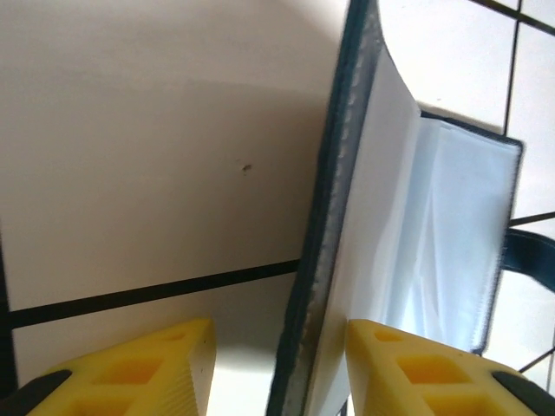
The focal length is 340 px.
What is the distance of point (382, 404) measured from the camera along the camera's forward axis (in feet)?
0.209

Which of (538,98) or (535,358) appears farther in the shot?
(535,358)

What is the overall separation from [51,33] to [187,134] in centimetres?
3.4

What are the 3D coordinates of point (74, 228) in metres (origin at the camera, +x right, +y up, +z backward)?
(-0.045, -0.004, -0.076)

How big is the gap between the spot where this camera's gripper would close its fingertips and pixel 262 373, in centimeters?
2.5

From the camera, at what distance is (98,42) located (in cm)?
7.4

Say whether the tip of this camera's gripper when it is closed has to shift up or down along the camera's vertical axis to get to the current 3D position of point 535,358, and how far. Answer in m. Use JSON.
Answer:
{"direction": "down", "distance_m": 0.064}

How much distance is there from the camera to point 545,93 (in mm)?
183

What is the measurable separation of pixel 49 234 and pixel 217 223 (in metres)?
0.039

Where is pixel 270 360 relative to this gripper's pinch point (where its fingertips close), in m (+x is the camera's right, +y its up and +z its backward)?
(-0.003, -0.014, -0.017)

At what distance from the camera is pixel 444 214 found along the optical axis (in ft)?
0.466

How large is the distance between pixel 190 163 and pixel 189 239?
0.020 metres

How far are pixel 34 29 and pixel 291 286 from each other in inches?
3.60

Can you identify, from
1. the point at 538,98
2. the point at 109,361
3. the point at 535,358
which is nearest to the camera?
the point at 109,361

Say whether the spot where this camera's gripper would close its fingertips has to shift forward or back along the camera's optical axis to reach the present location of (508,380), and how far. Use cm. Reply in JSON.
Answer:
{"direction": "back", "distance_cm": 3.3}

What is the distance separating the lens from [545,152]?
0.192 metres

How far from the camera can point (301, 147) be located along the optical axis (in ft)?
0.345

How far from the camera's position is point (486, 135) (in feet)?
0.507

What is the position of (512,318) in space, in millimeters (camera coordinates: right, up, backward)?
(140, -64, -201)

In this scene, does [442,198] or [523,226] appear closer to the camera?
[442,198]

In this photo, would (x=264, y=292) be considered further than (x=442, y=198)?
No

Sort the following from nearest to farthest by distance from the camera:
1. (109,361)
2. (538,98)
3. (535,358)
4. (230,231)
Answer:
(109,361) < (230,231) < (538,98) < (535,358)

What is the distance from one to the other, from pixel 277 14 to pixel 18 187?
0.077 m

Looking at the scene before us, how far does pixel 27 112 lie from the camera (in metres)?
0.069

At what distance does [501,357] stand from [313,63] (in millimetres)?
203

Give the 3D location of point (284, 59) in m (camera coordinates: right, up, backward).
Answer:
(0.002, 0.043, -0.098)

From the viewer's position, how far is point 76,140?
0.243 feet
